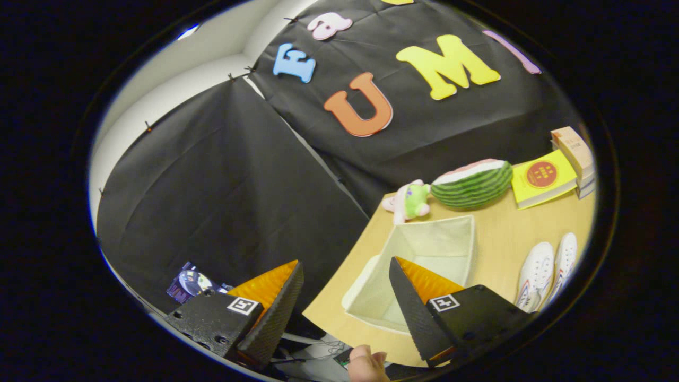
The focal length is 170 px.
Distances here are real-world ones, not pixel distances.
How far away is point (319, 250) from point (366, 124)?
860 millimetres

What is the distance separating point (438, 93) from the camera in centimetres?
46.4

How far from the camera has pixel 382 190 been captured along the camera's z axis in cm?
97.8

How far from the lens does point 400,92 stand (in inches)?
21.47

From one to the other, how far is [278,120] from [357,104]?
55.6 cm

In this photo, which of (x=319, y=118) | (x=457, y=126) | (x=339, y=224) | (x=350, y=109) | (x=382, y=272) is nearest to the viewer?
(x=382, y=272)

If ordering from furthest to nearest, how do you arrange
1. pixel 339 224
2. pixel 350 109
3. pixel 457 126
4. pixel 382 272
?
pixel 339 224 > pixel 350 109 > pixel 457 126 > pixel 382 272

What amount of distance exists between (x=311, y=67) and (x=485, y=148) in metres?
0.92

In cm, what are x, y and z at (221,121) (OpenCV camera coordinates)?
(-77.6, -52.0, 76.8)

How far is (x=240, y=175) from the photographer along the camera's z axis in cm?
82.8

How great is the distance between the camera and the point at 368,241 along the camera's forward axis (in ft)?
2.21

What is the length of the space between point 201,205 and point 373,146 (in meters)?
0.99

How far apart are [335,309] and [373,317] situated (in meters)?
0.17

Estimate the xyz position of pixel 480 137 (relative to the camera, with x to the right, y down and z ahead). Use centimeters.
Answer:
(54.0, -25.5, 47.7)

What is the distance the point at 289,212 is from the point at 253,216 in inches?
8.43

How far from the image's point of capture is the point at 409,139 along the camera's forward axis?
67.8 centimetres

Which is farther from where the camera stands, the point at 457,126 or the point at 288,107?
the point at 288,107

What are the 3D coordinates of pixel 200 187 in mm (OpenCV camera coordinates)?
(-796, -35, 692)

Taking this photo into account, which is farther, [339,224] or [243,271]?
[339,224]

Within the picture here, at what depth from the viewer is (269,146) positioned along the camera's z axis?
919 mm

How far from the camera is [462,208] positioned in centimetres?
47.5

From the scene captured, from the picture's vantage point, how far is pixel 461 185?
419 mm
